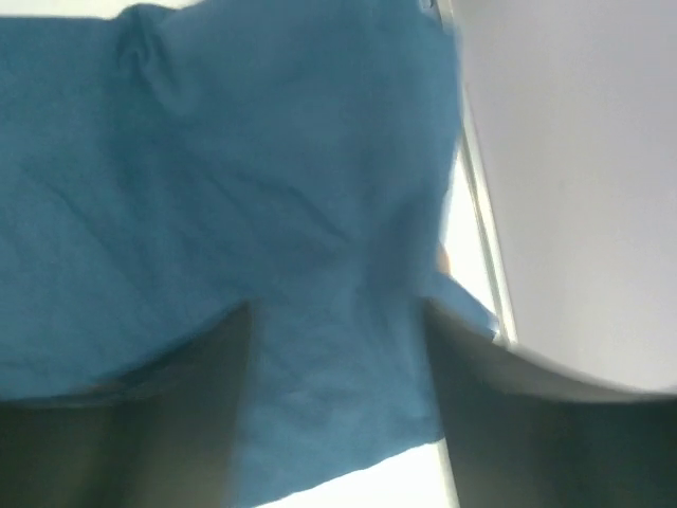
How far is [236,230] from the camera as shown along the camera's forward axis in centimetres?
15.5

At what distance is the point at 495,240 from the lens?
13.79 inches

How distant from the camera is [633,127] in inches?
9.04

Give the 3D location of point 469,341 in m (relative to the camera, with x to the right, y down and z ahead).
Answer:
(0.033, 0.021, 0.100)

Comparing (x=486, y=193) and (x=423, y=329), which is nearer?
(x=423, y=329)

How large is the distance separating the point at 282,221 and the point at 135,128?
0.211 ft

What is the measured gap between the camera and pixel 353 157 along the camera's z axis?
154 millimetres

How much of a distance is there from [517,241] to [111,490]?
325 mm

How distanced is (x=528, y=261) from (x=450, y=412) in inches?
9.78

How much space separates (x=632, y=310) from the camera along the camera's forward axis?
26.5 cm

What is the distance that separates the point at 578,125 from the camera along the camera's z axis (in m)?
0.256

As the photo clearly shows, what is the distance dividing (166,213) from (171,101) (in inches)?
1.61

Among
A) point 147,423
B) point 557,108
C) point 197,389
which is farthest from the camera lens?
point 557,108

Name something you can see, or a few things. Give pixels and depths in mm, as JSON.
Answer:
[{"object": "blue cloth", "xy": [266, 180], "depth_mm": 153}]

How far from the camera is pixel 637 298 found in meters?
0.260

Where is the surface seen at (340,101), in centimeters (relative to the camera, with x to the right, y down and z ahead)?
(0.2, -5.7, 15.3)

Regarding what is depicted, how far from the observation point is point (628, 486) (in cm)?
4.8

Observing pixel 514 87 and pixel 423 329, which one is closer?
pixel 423 329
